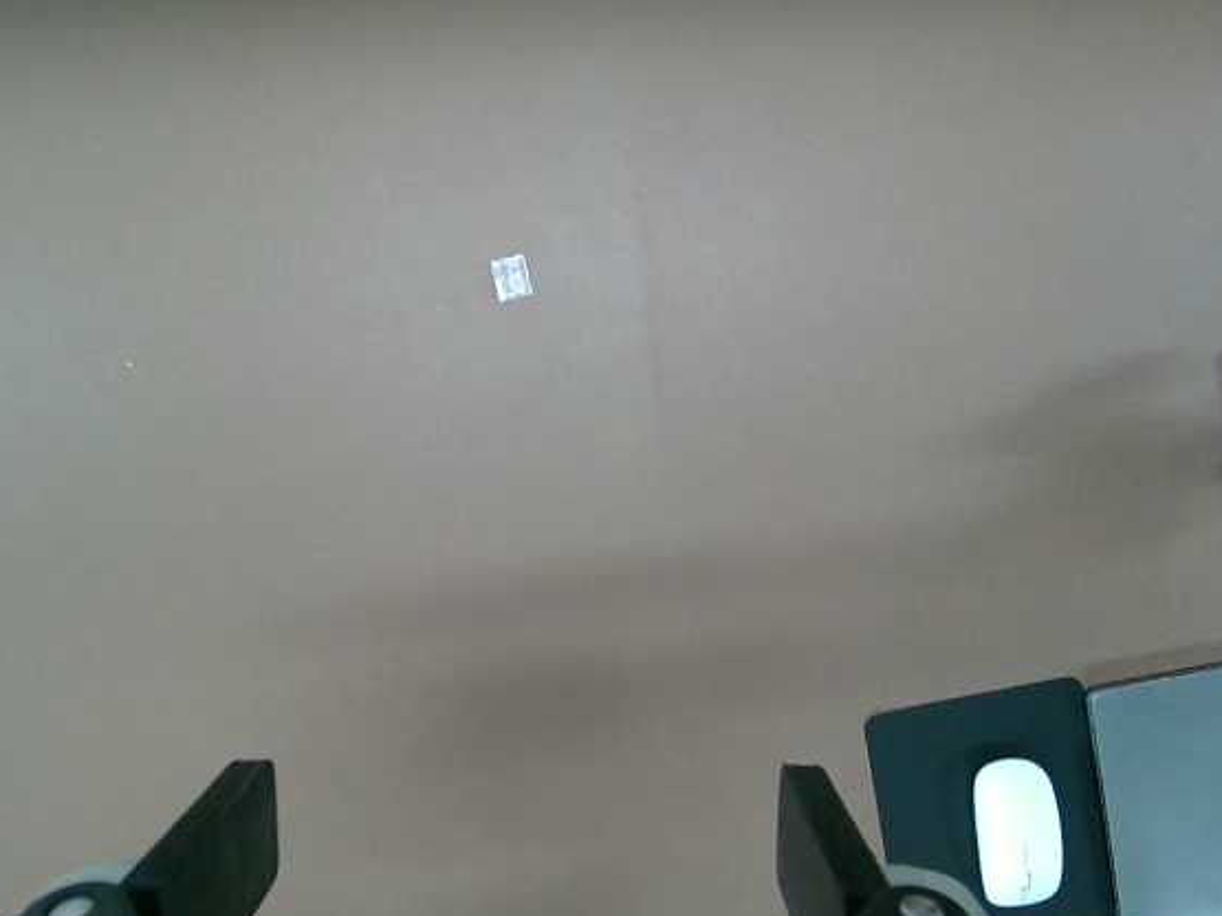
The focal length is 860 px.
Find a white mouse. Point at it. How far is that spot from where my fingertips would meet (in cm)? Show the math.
Where the fingertips would meet: at (530, 783), depth ≈ 16.4 cm
White mouse: at (1016, 829), depth ≈ 61.3 cm
Ahead = object depth − fingertip depth = 61.3 − 16.4 = 44.9 cm
Right of the fingertips ≈ 32.3 cm
Down from the fingertips ≈ 20.4 cm
Distance = √(ahead² + right² + down²) = √(44.9² + 32.3² + 20.4²) = 59.0 cm
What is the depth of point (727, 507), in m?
0.610
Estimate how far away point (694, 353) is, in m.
0.600
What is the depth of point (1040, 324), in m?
0.597
